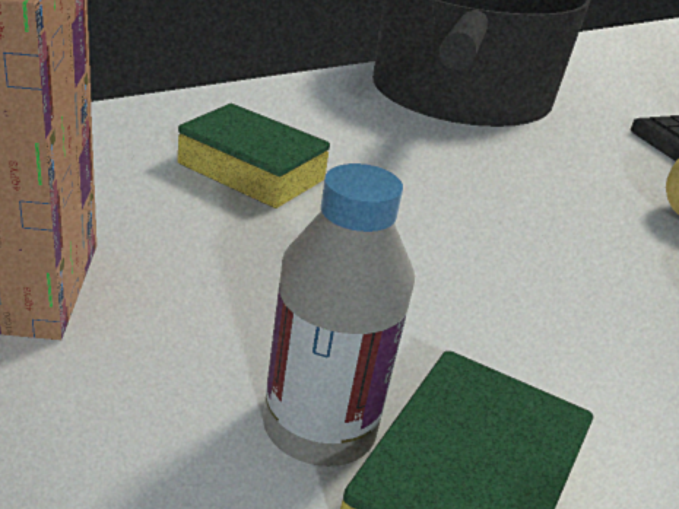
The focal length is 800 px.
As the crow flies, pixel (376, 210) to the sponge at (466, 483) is 119 millimeters.
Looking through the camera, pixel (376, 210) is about 300 millimeters away.
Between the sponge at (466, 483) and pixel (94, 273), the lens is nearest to the sponge at (466, 483).
